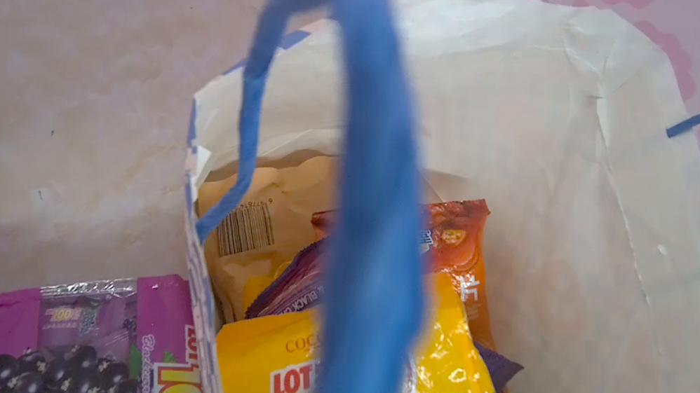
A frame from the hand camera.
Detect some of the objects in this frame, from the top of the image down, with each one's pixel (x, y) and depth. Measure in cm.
- orange snack bag: [452, 240]; 32.9 cm
- brown snack package: [254, 244]; 34.0 cm

